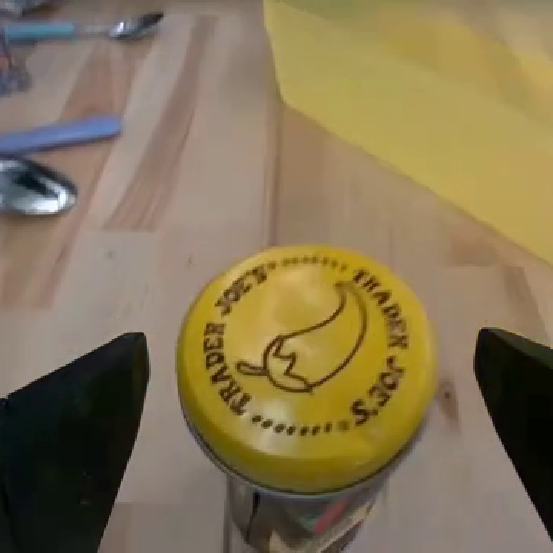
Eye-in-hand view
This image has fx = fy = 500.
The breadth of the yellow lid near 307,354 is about 4.6 cm.
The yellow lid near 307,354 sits 8.9 cm from the camera.
